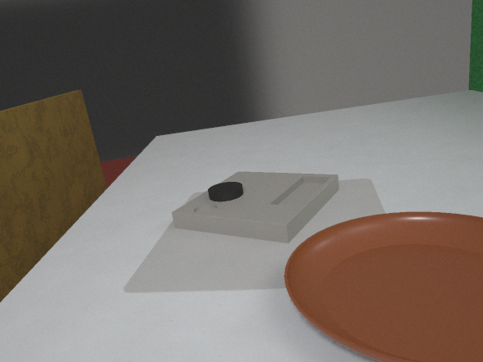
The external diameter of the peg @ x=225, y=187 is 0.051 meters.
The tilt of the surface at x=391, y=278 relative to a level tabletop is 0°.
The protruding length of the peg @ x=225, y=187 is 0.012 meters.
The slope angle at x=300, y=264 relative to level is 43°.
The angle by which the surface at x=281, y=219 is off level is 0°.
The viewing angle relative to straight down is 72°.
